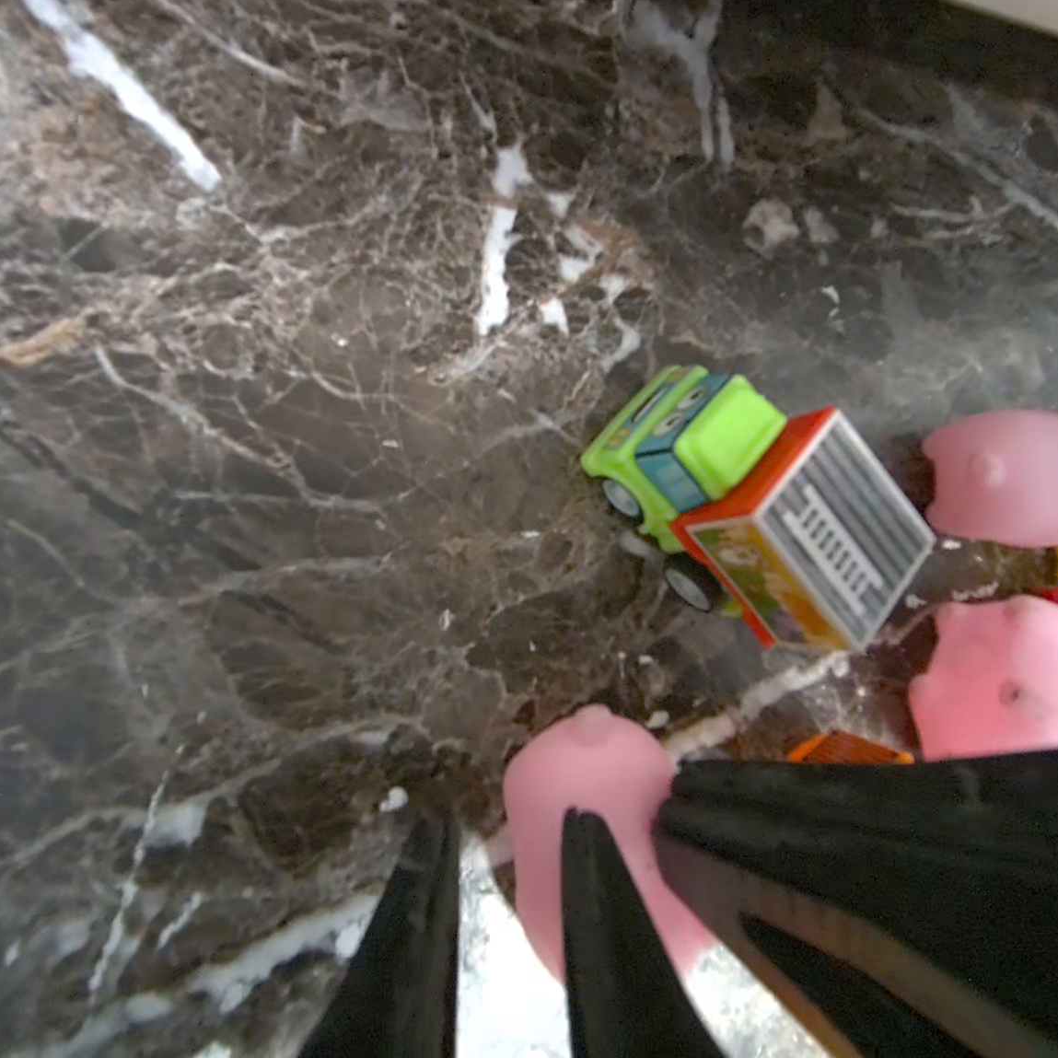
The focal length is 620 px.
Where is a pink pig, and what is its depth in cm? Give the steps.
Pixel: (1027, 465)
Edges: (1021, 410), (1041, 546)
Size in pixels = sqrt((1041 - 1021)^2 + (546 - 410)^2) = 137 px
True size: about 3.0 cm
Depth = focal length * true size / size in pixels = 620 * 3.0 / 137 = 13.6 cm
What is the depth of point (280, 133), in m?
0.115
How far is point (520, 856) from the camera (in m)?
0.108
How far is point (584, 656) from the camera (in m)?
0.125
